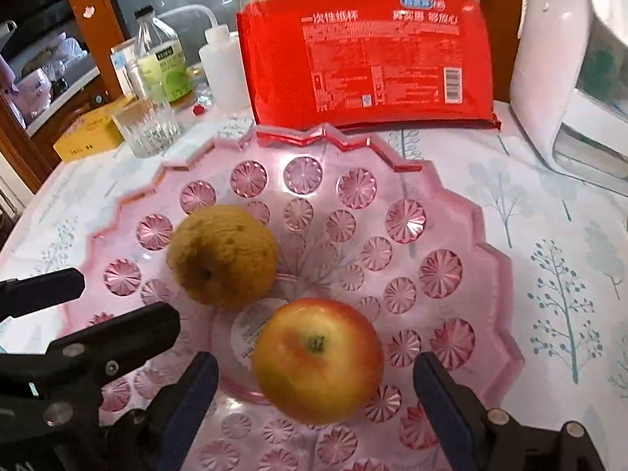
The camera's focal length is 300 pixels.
1. how wide the apple at pixel (317, 361) is?
[A] 27.4 centimeters
[B] 6.2 centimeters
[C] 57.5 centimeters
[D] 13.1 centimeters
[B] 6.2 centimeters
2. Compare the pear at pixel (221, 256) with the plate at pixel (496, 280): which one is closer to the camera?
[A] the pear
[B] the plate
[B] the plate
3. Between the plate at pixel (496, 280) and the apple at pixel (317, 361), what's the distance?
[A] 34.6 centimeters
[B] 9.8 centimeters
[C] 18.5 centimeters
[D] 5.2 centimeters
[B] 9.8 centimeters
